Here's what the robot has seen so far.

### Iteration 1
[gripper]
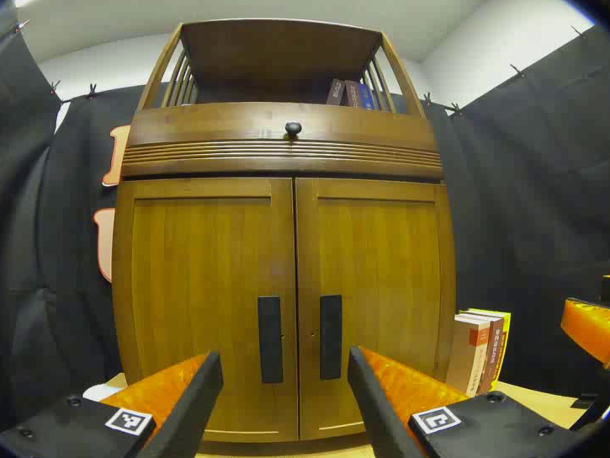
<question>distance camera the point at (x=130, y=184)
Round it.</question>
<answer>Maybe 13 in.</answer>
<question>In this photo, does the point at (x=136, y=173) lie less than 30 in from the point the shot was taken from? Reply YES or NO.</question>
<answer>YES.</answer>
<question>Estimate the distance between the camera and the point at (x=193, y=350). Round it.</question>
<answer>It's 13 in away.</answer>
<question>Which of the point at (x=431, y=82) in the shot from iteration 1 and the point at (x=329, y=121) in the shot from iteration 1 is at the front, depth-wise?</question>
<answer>The point at (x=329, y=121) in the shot from iteration 1 is closest.</answer>
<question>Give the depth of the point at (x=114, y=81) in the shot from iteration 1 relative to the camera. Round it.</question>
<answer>37 in.</answer>

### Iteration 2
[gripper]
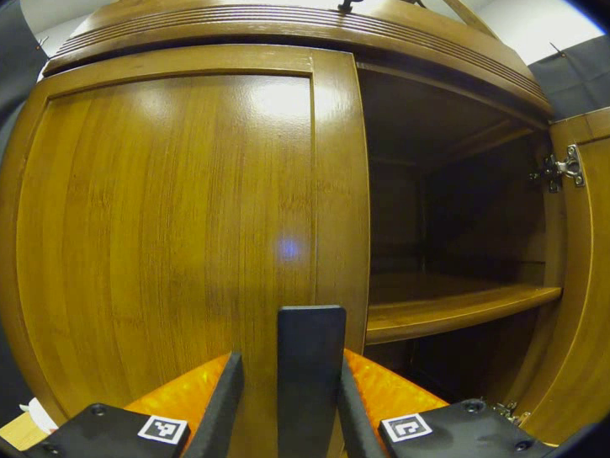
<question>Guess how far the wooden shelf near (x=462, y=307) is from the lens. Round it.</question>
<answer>8 in from the camera.</answer>
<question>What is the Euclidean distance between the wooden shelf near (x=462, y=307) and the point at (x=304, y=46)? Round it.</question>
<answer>Around 11 in.</answer>
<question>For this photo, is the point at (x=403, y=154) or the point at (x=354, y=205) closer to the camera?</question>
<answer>The closer one is the point at (x=354, y=205).</answer>
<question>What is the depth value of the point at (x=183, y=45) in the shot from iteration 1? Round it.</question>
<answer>22 in.</answer>
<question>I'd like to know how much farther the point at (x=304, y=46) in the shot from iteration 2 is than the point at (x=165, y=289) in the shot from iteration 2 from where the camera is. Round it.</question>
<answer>About 1 in further away.</answer>
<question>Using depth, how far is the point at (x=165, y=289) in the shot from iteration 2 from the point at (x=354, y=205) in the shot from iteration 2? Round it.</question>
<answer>About 5 in apart.</answer>
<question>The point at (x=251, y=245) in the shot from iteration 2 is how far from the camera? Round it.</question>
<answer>5 in, roughly.</answer>
